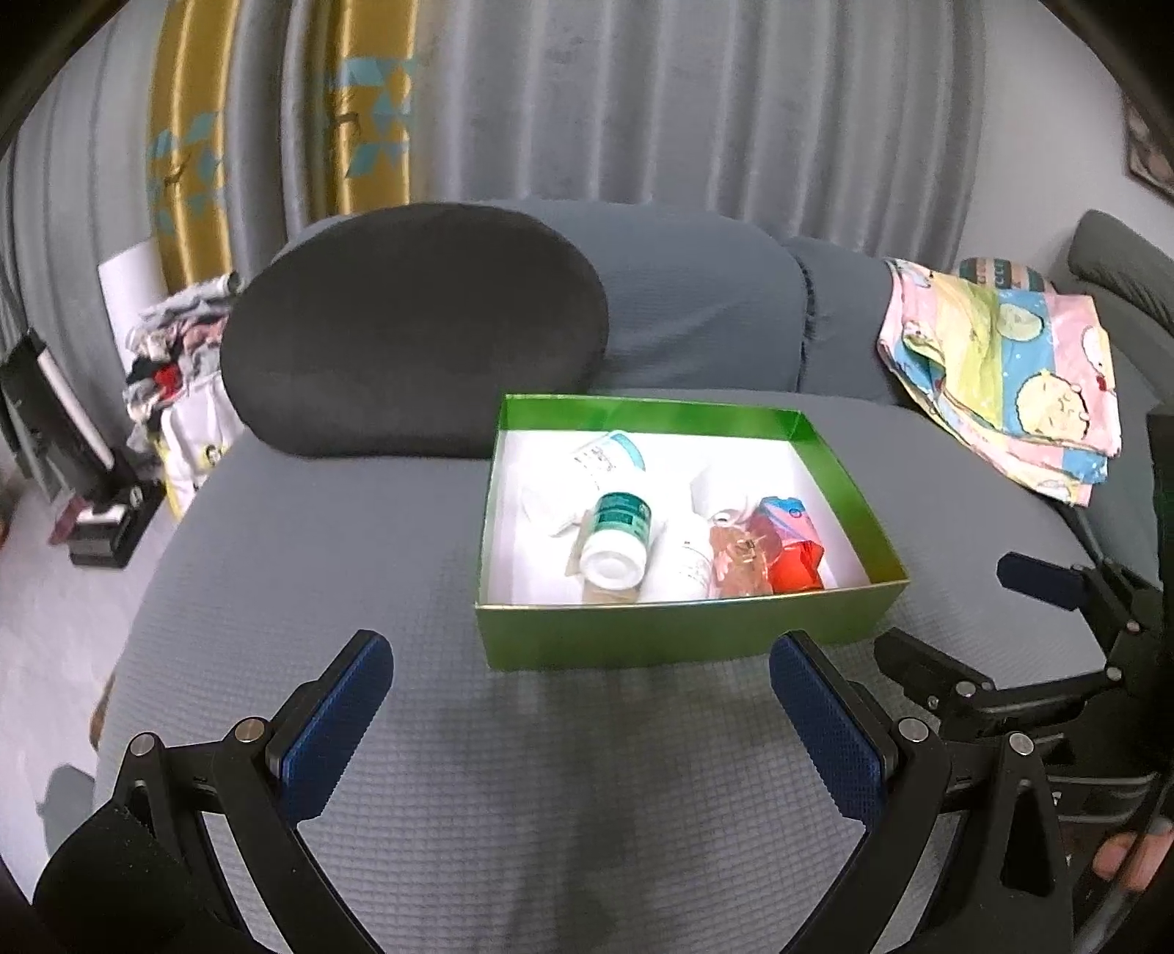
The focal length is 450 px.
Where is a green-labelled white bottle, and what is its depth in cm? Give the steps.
Location: (615, 533)
Edge pixels: (607, 591), (625, 492)
Apparent size = sqrt((625 - 607)^2 + (591 - 492)^2) = 101 px
Physical size: about 6.4 cm
Distance from the camera = focal length * physical size / apparent size = 450 * 6.4 / 101 = 28.5 cm
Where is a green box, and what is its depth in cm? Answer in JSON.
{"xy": [660, 624], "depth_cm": 23.5}
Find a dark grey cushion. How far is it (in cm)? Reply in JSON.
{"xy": [418, 331], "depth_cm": 37.2}
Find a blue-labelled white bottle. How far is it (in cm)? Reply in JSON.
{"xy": [608, 457], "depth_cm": 34.2}
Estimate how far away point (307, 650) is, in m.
0.250
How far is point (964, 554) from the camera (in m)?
0.356
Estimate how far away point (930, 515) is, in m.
0.399
